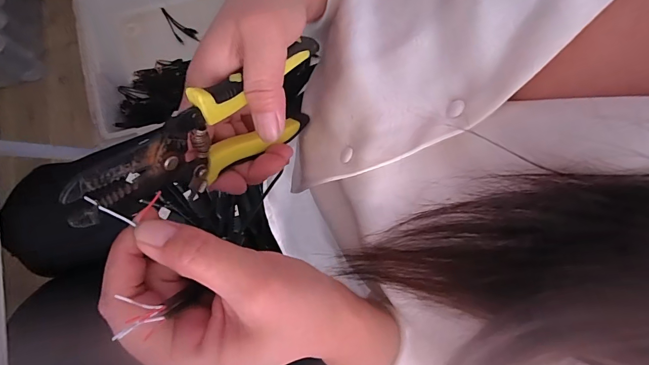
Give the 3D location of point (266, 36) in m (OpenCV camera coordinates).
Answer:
(-0.030, -0.074, 0.190)

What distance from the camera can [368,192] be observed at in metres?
0.233

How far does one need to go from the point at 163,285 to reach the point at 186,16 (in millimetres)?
988

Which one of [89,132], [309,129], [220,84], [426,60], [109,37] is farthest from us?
[89,132]

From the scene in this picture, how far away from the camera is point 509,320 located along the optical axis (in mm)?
172

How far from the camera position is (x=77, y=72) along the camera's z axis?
3.057 ft

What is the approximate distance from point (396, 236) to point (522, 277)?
6.9cm

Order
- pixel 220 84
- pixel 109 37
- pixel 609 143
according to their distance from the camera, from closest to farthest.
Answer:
pixel 609 143
pixel 220 84
pixel 109 37

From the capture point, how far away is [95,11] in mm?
828

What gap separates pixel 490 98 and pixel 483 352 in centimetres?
12.2

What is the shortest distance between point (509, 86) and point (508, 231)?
0.068 meters

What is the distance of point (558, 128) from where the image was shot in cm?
16.7

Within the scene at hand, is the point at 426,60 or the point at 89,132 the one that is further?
the point at 89,132

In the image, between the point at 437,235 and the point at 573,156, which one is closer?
the point at 573,156

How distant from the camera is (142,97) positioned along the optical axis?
2.628 ft

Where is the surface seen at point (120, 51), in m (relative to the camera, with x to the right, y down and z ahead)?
(-0.505, -0.323, 0.910)

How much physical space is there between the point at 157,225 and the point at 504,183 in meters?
0.161

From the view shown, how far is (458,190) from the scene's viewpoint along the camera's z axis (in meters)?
0.198

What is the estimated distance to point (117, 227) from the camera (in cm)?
40.7

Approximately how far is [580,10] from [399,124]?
0.317 ft

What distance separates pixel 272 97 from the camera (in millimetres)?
197

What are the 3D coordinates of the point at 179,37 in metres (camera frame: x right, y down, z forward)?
(-0.360, -0.360, 0.917)

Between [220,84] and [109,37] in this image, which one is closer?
[220,84]
